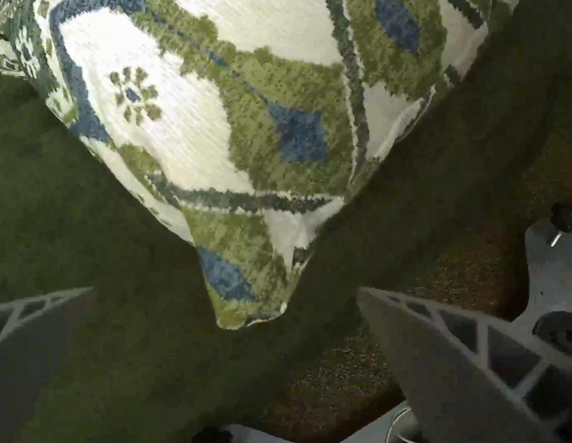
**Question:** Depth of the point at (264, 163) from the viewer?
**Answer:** 19.7 centimetres

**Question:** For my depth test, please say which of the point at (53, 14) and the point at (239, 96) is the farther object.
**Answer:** the point at (53, 14)

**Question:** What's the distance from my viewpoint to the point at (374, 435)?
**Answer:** 59.1 centimetres

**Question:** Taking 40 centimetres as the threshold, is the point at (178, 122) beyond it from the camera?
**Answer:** no

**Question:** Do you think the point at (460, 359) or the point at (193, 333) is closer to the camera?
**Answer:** the point at (460, 359)

